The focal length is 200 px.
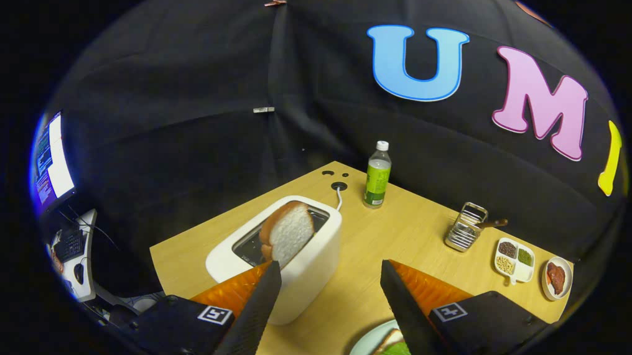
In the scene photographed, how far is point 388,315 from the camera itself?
26.1 centimetres

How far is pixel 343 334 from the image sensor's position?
9.16 inches

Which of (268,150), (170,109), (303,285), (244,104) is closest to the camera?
(303,285)

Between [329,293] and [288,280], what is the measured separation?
174 mm

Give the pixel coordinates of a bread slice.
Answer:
(387, 341)

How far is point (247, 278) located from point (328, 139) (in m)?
0.777

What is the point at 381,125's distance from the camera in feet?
2.130

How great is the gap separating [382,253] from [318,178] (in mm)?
385

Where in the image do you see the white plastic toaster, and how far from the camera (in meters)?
[302, 265], 0.216 meters

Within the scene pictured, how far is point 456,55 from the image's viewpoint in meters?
0.363

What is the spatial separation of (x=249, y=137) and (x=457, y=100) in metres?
0.822

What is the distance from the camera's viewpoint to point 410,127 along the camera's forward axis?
1.915ft

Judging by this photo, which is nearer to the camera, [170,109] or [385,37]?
[385,37]

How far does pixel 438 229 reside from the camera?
1.515 ft

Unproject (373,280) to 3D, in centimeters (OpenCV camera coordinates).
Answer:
(10.9, 23.0, 33.9)

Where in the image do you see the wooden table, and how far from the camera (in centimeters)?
(366, 246), 42.5 centimeters

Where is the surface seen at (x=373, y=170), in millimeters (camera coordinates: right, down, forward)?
(145, -21, 502)

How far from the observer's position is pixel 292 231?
0.746 feet

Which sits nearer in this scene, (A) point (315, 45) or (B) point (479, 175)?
(B) point (479, 175)

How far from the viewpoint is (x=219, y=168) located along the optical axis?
82.2 cm
